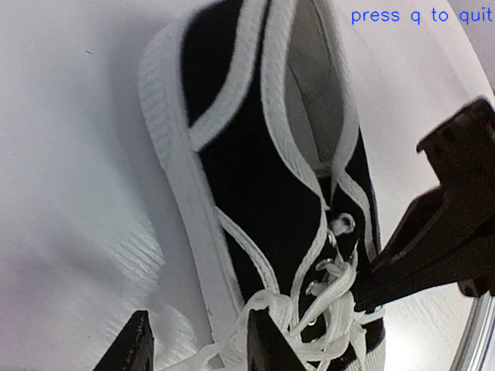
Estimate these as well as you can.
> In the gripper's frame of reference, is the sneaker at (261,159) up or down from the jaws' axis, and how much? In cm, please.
up by 3.6 centimetres
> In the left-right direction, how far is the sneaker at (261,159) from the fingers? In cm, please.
right by 2.1 centimetres
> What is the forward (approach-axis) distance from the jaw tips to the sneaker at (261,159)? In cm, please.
4.3 centimetres
